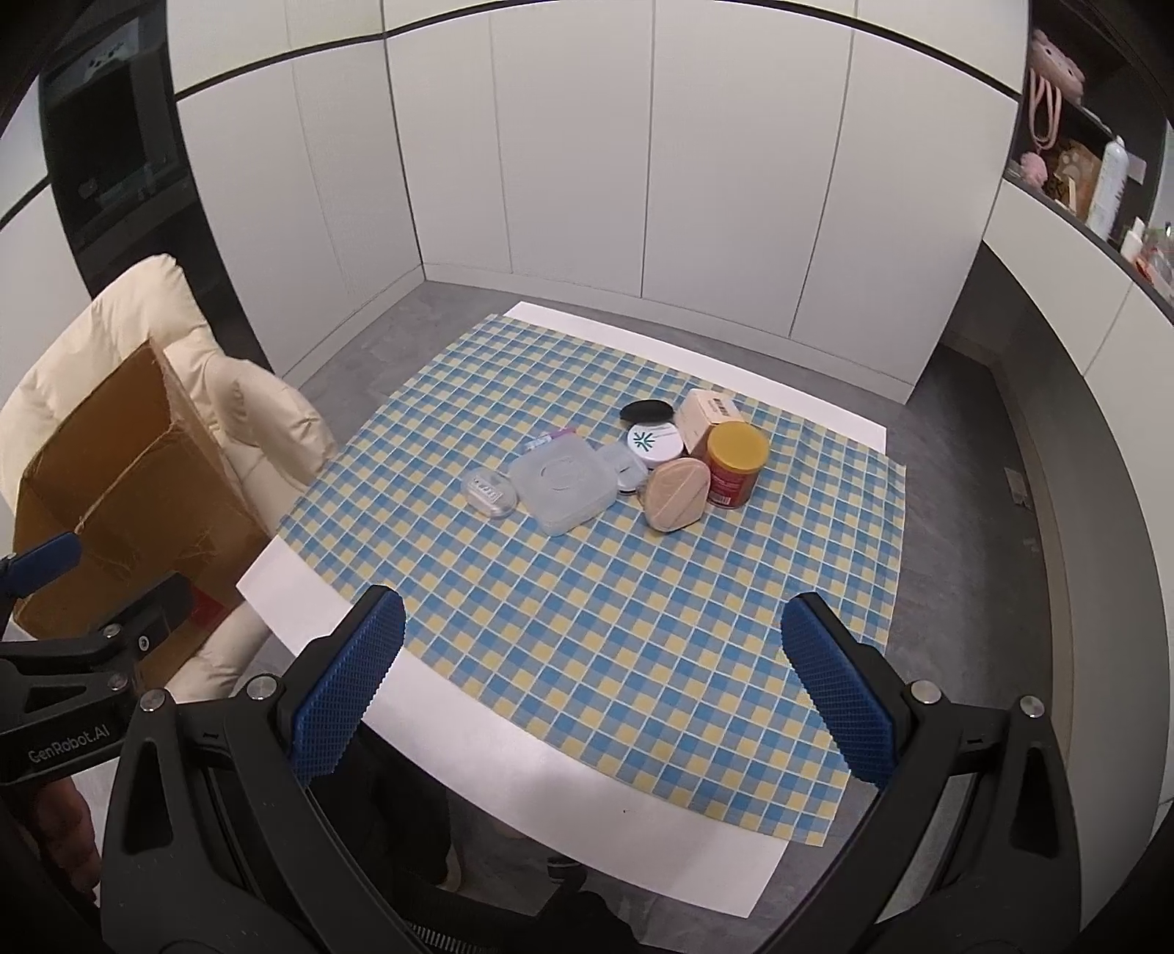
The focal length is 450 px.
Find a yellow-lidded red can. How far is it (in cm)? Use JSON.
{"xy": [735, 452], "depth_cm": 37.6}
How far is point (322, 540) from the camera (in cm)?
38.7
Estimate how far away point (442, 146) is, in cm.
115.4
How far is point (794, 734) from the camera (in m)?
0.28
